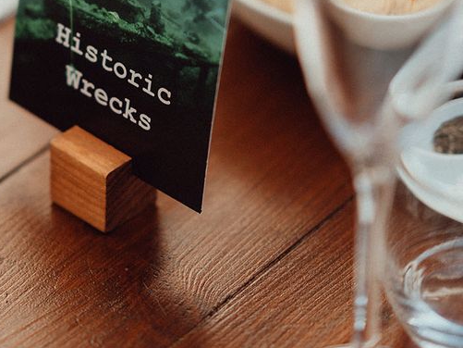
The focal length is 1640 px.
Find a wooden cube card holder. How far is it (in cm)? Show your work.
Position in the image: (95, 180)
Endpoints: (52, 142), (135, 215)
Apparent span = √((135 − 52)² + (215 − 142)²) = 111 px
True span ≈ 4.2 cm
Distance from the camera = focal length × true span / apparent span = 1640 × 4.2 / 111 = 62.1 cm
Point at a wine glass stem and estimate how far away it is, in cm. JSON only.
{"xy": [370, 273], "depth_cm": 52.1}
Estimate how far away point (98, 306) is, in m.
0.597
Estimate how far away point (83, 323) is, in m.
0.590
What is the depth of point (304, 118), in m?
0.696
